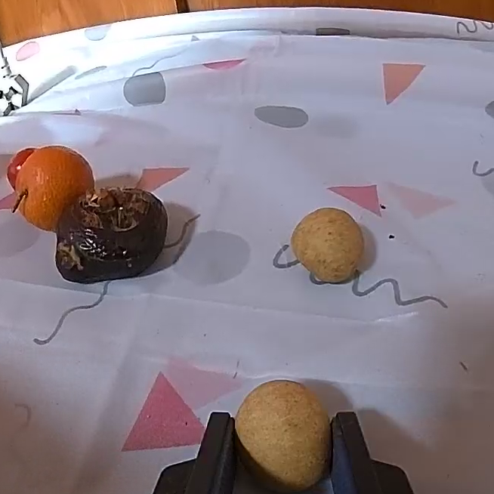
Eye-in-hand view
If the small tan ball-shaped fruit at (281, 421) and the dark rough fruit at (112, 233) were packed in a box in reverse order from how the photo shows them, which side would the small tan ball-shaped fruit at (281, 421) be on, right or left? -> left
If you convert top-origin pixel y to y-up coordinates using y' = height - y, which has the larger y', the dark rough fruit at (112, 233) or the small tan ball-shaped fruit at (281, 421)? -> the dark rough fruit
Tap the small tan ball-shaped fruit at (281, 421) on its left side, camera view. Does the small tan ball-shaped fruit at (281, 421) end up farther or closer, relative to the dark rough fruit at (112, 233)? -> farther
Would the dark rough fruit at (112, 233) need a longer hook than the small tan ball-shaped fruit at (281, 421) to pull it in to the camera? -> yes
